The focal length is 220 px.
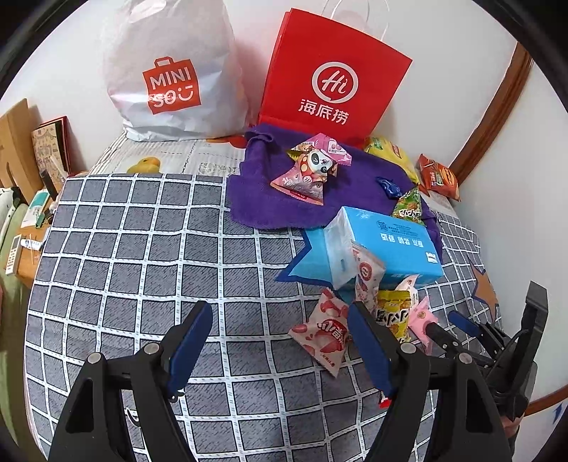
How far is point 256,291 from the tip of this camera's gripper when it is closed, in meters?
0.09

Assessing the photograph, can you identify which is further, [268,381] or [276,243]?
[276,243]

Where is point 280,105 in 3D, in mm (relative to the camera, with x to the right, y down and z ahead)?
(1, -255, 335)

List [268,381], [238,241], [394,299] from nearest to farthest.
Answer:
[268,381], [394,299], [238,241]

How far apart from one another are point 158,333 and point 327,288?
0.577ft

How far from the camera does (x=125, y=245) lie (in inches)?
7.88

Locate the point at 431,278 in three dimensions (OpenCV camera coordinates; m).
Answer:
(0.201, 0.041, 0.238)

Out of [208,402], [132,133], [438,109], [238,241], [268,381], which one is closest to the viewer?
[208,402]

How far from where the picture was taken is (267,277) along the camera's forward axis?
23.0 centimetres

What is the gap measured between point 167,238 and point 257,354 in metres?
0.15

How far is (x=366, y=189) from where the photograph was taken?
0.38 meters

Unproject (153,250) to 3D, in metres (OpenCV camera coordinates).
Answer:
(-0.138, 0.003, 0.208)

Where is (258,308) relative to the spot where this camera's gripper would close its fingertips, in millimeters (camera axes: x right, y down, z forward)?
(-21, 25, 76)

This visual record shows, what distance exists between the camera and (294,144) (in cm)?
38.1

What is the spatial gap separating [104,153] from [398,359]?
0.47m

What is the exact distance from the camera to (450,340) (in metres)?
0.16

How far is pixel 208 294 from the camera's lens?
20.1 centimetres

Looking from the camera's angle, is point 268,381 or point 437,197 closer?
point 268,381

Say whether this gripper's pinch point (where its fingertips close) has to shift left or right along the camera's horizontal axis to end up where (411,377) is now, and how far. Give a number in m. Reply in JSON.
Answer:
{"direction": "right", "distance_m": 0.044}

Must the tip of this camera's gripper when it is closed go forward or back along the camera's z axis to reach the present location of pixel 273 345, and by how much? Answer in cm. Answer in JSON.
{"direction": "forward", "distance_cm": 5.9}

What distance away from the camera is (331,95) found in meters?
0.31

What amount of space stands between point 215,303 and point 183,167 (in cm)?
21.4

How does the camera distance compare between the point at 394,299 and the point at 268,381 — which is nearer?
the point at 268,381

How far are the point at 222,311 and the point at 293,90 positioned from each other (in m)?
0.36

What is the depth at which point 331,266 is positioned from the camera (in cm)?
25.6

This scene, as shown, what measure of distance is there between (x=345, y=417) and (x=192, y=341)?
0.18 metres

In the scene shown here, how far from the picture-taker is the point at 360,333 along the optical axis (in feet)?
0.30
